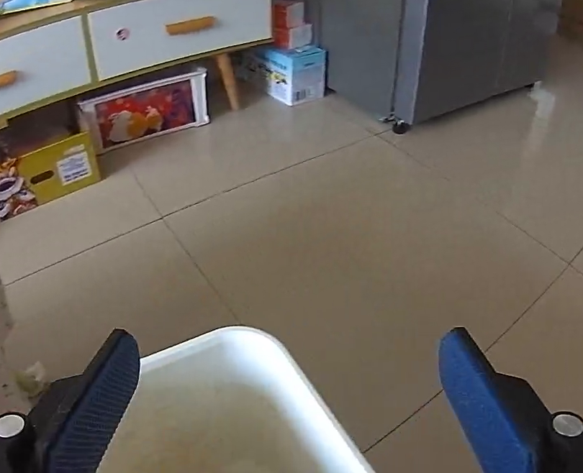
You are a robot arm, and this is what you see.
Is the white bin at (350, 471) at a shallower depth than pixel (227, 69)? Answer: Yes
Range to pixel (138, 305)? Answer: About 0.713 m
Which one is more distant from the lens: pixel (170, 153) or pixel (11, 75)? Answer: Pixel (170, 153)
